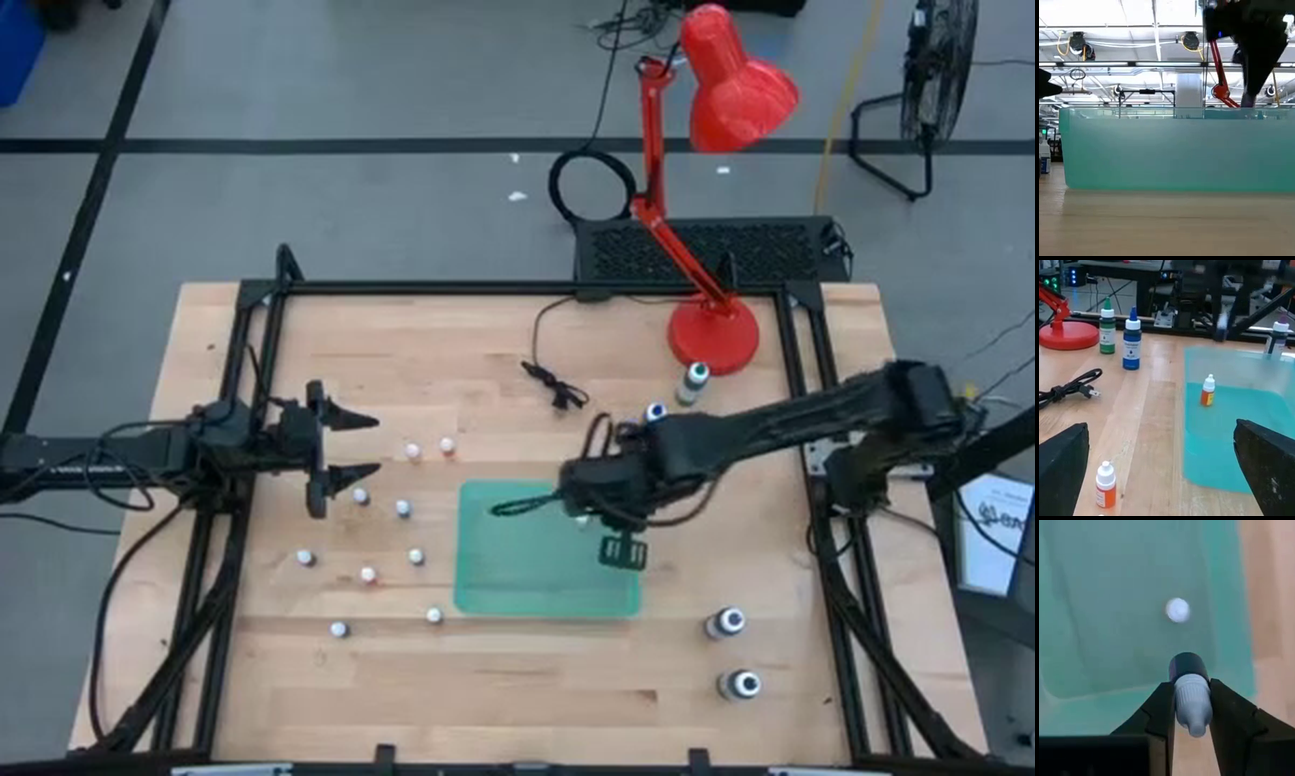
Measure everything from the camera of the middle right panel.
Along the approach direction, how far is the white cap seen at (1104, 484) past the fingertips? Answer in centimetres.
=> Still 9.7 centimetres.
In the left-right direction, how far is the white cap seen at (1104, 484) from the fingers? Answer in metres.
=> Should be 0.040 metres left.
